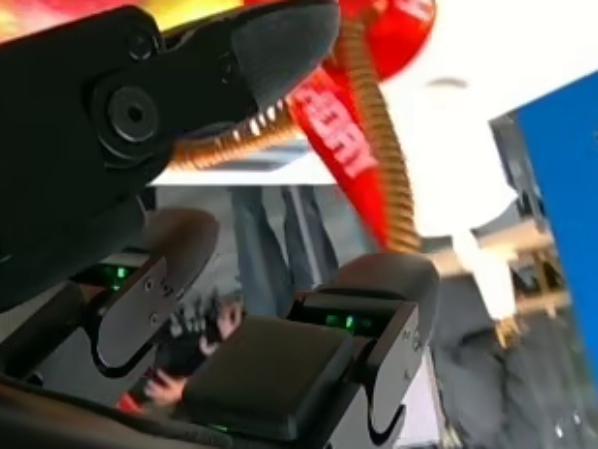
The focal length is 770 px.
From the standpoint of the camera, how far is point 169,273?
0.481ft

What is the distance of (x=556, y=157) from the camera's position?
119.5cm

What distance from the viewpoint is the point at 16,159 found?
78 millimetres

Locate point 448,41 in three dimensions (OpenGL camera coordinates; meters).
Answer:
(0.112, 0.138, -0.585)

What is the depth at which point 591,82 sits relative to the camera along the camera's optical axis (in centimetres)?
115.3

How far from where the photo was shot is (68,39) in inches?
3.24

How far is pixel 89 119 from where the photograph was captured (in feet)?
0.273

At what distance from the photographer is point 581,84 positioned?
116.2cm

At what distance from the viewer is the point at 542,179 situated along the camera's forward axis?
1209 mm

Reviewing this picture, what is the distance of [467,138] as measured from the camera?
1.852 ft

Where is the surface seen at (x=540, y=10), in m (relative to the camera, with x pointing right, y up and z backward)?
(0.180, 0.159, -0.578)

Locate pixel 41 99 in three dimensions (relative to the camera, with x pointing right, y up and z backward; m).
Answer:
(-0.027, 0.013, -0.080)
